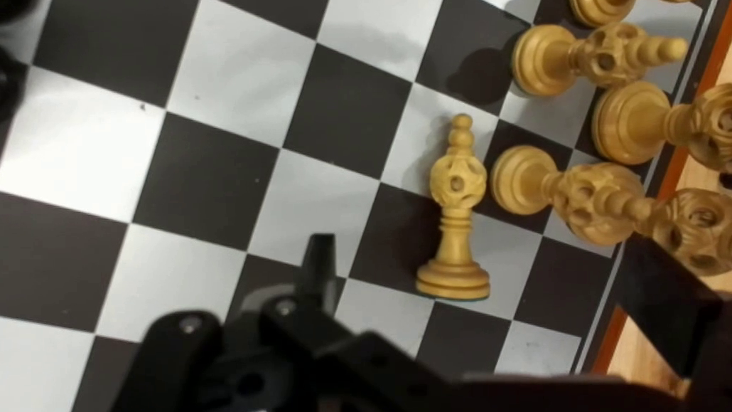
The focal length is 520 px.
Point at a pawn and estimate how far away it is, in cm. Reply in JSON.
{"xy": [609, 57], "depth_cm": 16.9}
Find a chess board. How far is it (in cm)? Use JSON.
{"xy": [256, 70], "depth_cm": 17.9}
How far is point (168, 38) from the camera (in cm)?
16.9
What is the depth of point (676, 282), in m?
0.131
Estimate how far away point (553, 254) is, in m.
0.230
